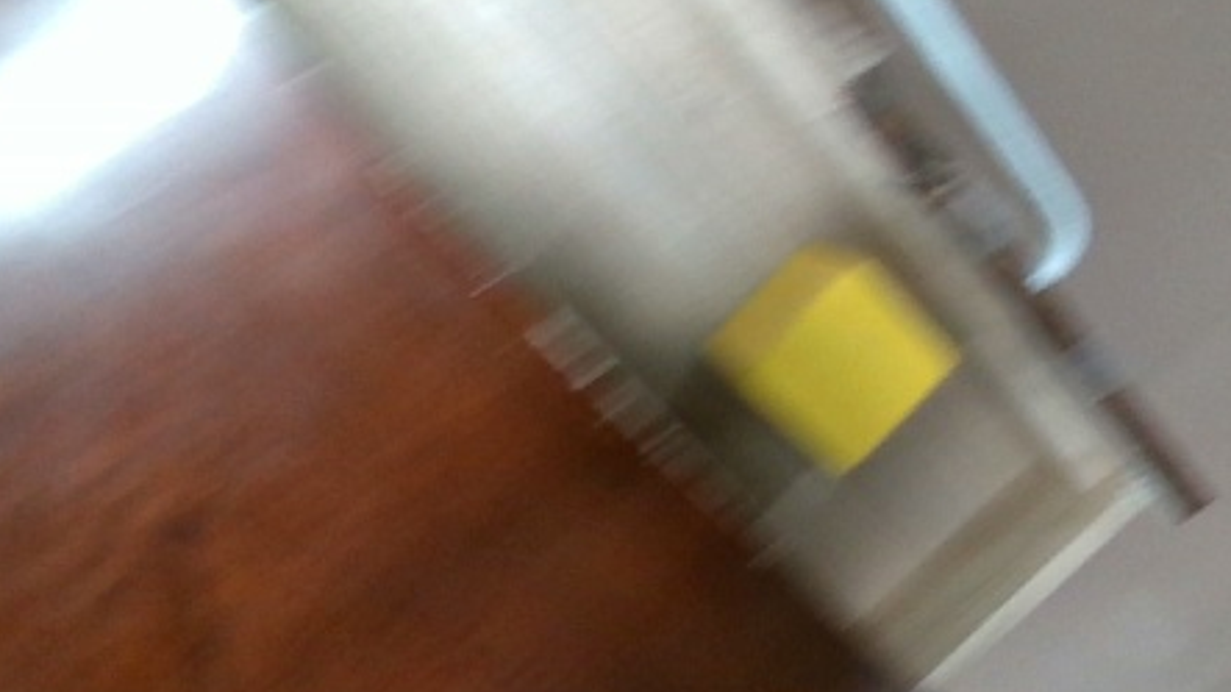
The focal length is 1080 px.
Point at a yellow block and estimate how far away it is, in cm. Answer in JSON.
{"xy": [832, 351], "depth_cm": 33.2}
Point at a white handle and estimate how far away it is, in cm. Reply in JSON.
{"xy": [973, 87], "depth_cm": 48.2}
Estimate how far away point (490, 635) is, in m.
0.286
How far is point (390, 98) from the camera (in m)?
0.332
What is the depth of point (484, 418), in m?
0.271
